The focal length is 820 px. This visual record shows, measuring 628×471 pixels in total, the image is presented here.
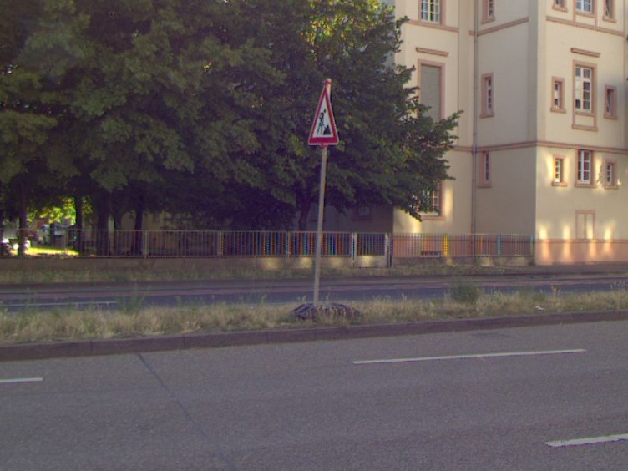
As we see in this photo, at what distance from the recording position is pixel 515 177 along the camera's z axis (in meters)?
33.4

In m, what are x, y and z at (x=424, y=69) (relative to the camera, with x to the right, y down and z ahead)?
(4.80, -6.85, 34.98)

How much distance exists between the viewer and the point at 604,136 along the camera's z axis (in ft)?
115

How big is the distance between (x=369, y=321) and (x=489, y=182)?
83.7ft

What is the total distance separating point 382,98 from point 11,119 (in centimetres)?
1147

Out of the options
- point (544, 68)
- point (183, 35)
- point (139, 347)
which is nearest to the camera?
point (139, 347)

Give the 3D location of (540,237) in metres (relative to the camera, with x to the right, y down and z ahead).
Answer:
(9.24, 0.09, 33.07)

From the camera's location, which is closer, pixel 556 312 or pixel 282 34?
pixel 556 312

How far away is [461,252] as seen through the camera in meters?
31.2

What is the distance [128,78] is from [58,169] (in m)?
3.12

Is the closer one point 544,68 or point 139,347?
point 139,347

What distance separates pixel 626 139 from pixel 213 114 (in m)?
21.6

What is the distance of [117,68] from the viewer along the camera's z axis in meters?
22.3

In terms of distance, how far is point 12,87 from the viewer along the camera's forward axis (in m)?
21.3

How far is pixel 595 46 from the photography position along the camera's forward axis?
3463 cm

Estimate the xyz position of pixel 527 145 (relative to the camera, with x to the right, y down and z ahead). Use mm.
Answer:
(8645, -3495, 32864)

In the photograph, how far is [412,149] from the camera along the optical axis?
2865 cm

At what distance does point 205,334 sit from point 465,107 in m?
28.4

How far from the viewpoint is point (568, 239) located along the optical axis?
111 ft

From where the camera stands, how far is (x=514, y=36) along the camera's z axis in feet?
110

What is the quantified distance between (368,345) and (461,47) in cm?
2850

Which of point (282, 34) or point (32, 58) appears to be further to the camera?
point (282, 34)

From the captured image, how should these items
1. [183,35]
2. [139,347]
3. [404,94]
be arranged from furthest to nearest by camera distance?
[404,94] > [183,35] > [139,347]
